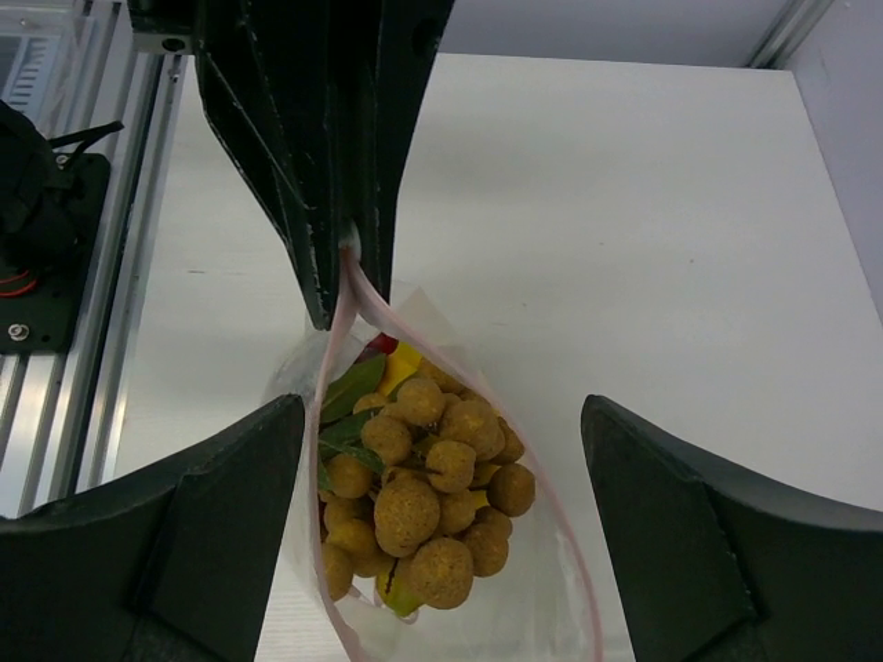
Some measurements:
- Where's the green leaf at (360, 379) relative to the claw, left or right?
- I'd say left.
- fingertips to the green leaf at (360, 379), forward component along the approach axis only?
- Something like 79 mm.
